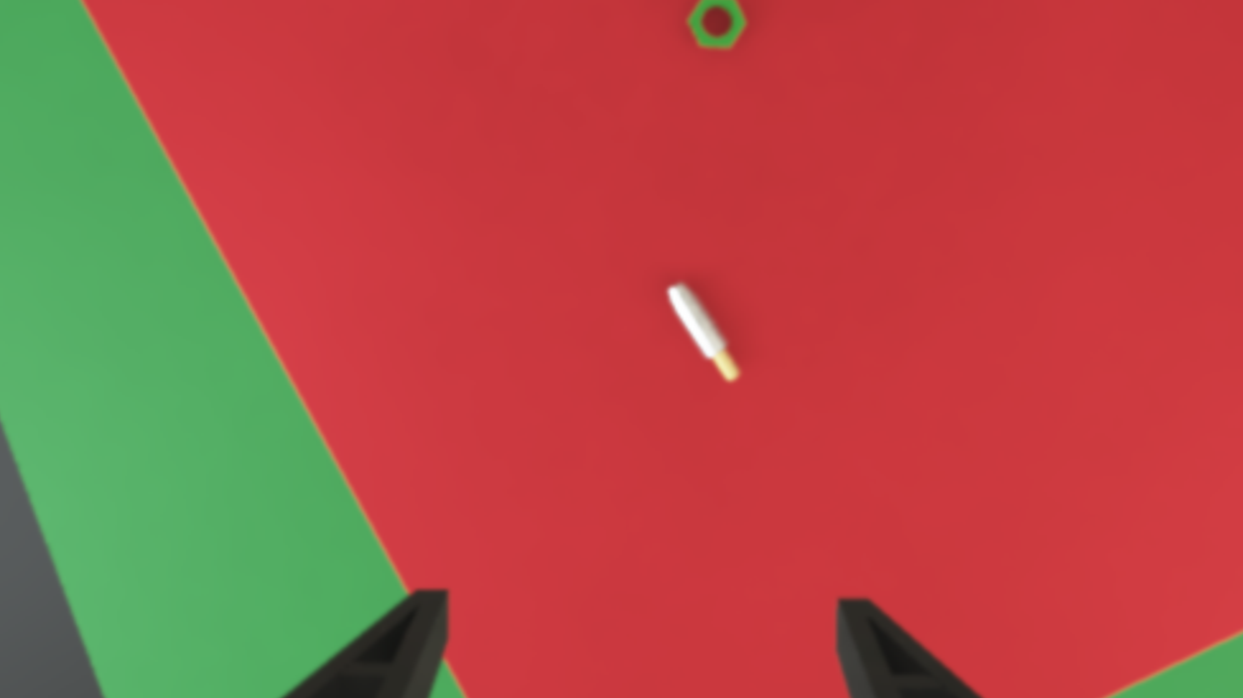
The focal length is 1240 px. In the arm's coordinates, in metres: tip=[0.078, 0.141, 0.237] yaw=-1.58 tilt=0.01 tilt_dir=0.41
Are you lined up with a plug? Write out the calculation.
Plug: at (701, 327)
Where the gripper would land: (649, 269)
Gap right in the picture ≈ 0.017 m
Gap up in the picture ≈ -0.017 m
Picture right, in the arm's axes = (cos(yaw), sin(yaw)) = (cos(-1.58), sin(-1.58)) = (-0.009, -1.000)
Picture up, in the arm's axes = (-sin(yaw), cos(yaw)) = (1.000, -0.009)
Move = gap right × picture right + gap up × picture up = 0.017 × (-0.009, -1.000) + (-0.017) × (1.000, -0.009) = (-0.017, -0.017) m
Goal = tip + move = (0.078, 0.141) + (-0.017, -0.017) = (0.061, 0.124) m
Length of the move = √((-0.017)² + (-0.017)²) = 0.024 m
Lined up (within 0.02 m)? 0.024 ≥ 0.02, so no
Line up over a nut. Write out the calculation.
Nut: at (734, 21)
Where the gripper would land: (649, 269)
Gap right in the picture ≈ 0.026 m
Gap up in the picture ≈ 0.082 m
Picture right, in the arm's axes = (cos(yaw), sin(yaw)) = (cos(-1.58), sin(-1.58)) = (-0.009, -1.000)
Picture up, in the arm's axes = (-sin(yaw), cos(yaw)) = (1.000, -0.009)
Move = gap right × picture right + gap up × picture up = 0.026 × (-0.009, -1.000) + 0.082 × (1.000, -0.009) = (0.082, -0.027) m
Goal = tip + move = (0.078, 0.141) + (0.082, -0.027) = (0.160, 0.114) m
Length of the move = √(0.082² + (-0.027)²) = 0.086 m
Lined up to begin with (within 0.02 m)? 0.086 ≥ 0.02, so no
